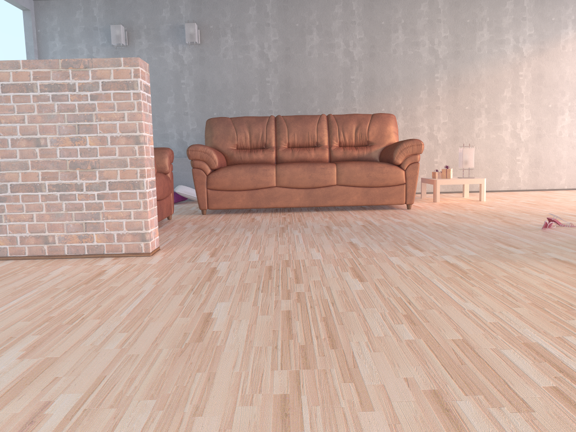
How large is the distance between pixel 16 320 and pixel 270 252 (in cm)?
136

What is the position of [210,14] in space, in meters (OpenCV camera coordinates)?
(-0.94, -2.45, 6.09)

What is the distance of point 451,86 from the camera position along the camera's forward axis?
6.22 metres

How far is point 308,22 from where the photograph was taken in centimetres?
611

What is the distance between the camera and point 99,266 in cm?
250

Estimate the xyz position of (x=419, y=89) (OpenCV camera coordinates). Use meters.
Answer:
(1.65, -1.58, 6.22)

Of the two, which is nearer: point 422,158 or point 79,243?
point 79,243

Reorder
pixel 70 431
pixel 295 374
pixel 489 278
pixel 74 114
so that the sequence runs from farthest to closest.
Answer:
pixel 74 114 > pixel 489 278 > pixel 295 374 > pixel 70 431

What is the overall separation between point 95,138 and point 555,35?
5869mm

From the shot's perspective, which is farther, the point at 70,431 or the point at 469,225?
the point at 469,225

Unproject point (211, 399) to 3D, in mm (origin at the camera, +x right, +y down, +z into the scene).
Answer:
(-168, 402, 1093)

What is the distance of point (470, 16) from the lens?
613 centimetres

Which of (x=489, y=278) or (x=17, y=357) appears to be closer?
(x=17, y=357)

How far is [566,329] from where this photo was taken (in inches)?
57.5

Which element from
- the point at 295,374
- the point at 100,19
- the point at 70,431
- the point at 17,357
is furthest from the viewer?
the point at 100,19

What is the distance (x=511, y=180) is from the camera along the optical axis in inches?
251

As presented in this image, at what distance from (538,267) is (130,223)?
205 centimetres

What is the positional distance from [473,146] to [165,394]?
5.96m

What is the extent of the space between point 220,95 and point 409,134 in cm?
241

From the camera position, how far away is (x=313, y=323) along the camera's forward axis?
157 cm

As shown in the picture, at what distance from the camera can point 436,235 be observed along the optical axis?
3156 mm

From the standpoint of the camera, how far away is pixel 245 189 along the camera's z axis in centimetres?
460

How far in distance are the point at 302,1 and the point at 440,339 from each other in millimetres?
5537
